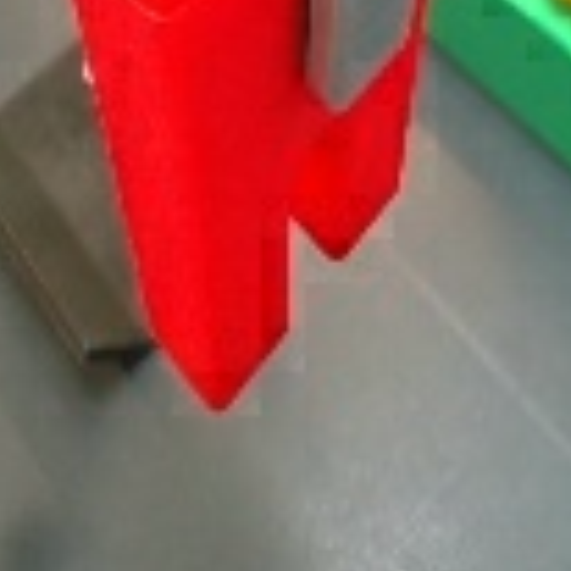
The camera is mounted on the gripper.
(1) Estimate depth: the spot at pixel (97, 169). Answer in cm. Reply in plain English.
Solution: Looks like 38.7 centimeters.
(2) Can you see whether the spot at pixel (207, 257) or the spot at pixel (135, 8) is farther from the camera? Reply in plain English.
Solution: That would be the spot at pixel (207, 257).
(3) The spot at pixel (352, 163) and the spot at pixel (146, 91): which one is nearer to the camera? Reply in plain English.
Solution: The spot at pixel (146, 91) is closest.
(4) Camera distance of the spot at pixel (196, 207)? Answer in cm. Reply in plain English.
Solution: 14.5 centimeters, roughly.
